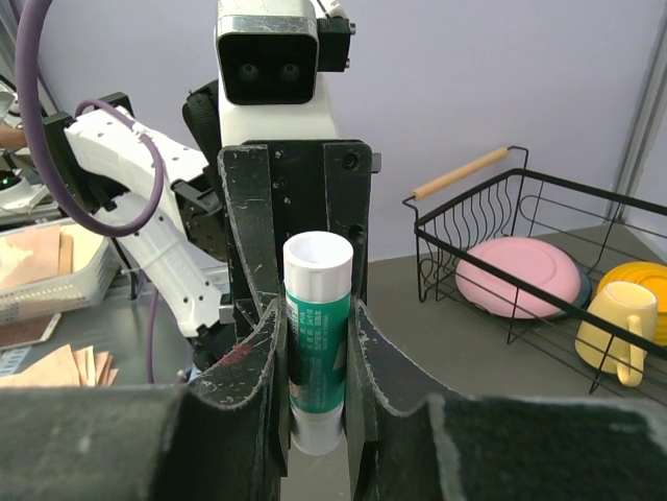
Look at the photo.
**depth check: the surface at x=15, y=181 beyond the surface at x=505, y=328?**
Yes

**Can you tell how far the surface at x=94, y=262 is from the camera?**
~81 cm

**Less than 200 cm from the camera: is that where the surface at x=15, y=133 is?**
Yes

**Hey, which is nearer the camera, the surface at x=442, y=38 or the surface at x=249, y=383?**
The surface at x=249, y=383

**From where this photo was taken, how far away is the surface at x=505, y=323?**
~66 cm

